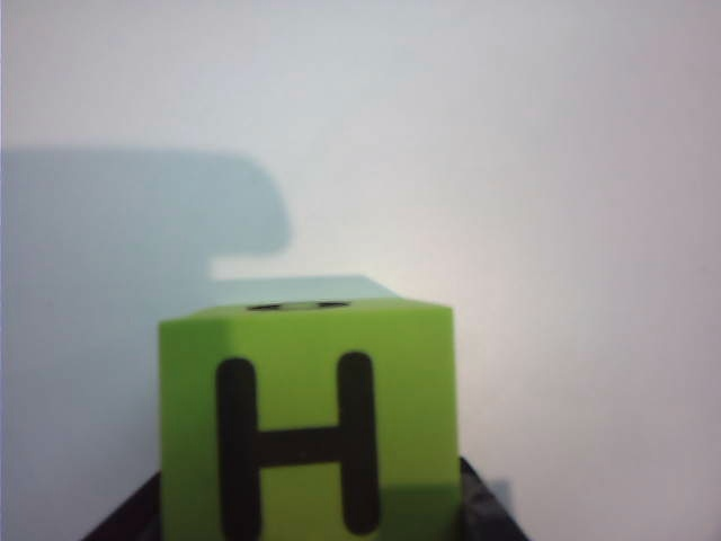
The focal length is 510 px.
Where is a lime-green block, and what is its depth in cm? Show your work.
Position in the image: (308, 419)
Endpoints: (161, 424), (456, 419)
Size in the image = √((456 − 161)² + (424 − 419)²) = 295 px
True size ≈ 4.6 cm
Depth = focal length × true size / size in the image = 510 × 4.6 / 295 = 8.0 cm
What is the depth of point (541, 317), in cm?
14.3
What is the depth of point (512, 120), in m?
0.143
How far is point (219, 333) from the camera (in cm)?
7.8
